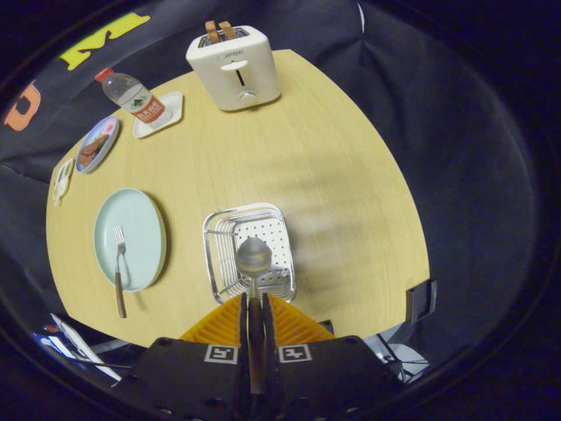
Of pixel (220, 311) and the fork at pixel (118, 263), the one sitting further away is the fork at pixel (118, 263).
Of the plate at pixel (140, 216) and pixel (273, 302), the one sitting further away is the plate at pixel (140, 216).
Of pixel (202, 78) and pixel (177, 114), the one sitting further away is pixel (177, 114).
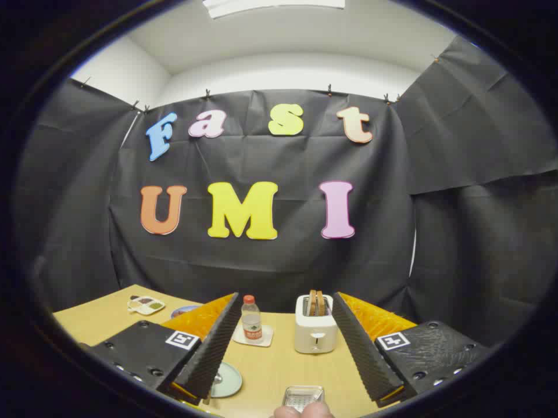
Of the white toaster at pixel (315, 332) and the small plastic bottle at pixel (251, 319), the one sitting further away is the small plastic bottle.
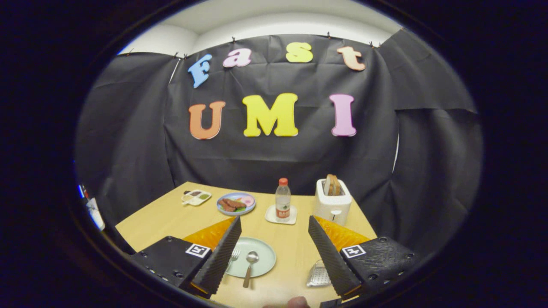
Of the pale green plate at pixel (263, 252) and pixel (240, 183), the one sitting further away is pixel (240, 183).
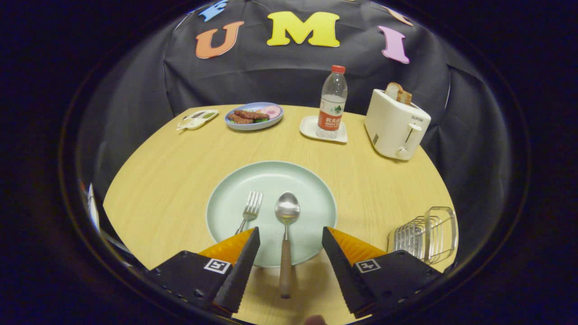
Of the silver metal fork at pixel (250, 210) and the small white square coaster at pixel (311, 128), the one sitting further away is the small white square coaster.
